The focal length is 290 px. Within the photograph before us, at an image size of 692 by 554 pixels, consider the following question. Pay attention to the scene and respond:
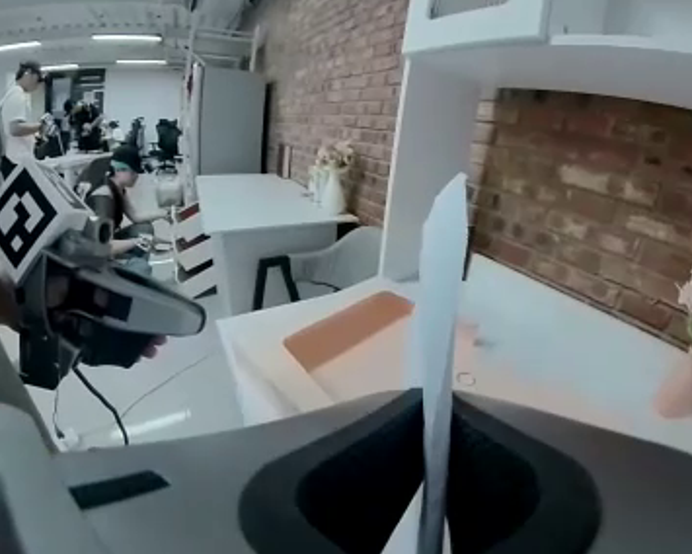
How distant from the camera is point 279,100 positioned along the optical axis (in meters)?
2.095

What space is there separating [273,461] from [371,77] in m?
1.372

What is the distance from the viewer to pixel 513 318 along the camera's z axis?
585 millimetres

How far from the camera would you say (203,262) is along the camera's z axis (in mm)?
1965

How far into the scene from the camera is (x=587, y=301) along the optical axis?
1.742 ft

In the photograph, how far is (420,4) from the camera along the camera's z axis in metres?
0.414

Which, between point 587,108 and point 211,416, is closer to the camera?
point 587,108

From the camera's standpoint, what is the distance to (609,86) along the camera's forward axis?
1.012 ft

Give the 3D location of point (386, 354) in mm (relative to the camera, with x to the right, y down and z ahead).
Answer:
(67, 134, 502)

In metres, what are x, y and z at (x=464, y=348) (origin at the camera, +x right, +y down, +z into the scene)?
(0.213, 0.136, 0.506)

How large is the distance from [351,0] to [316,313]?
1.559 metres

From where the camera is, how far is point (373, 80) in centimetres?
109.5

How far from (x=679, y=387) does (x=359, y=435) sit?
566mm

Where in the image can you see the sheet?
(443,283)

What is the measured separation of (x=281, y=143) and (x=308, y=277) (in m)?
1.378

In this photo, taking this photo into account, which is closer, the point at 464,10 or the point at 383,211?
the point at 464,10

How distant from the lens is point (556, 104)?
49.3cm

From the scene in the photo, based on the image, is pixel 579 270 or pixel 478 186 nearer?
pixel 579 270
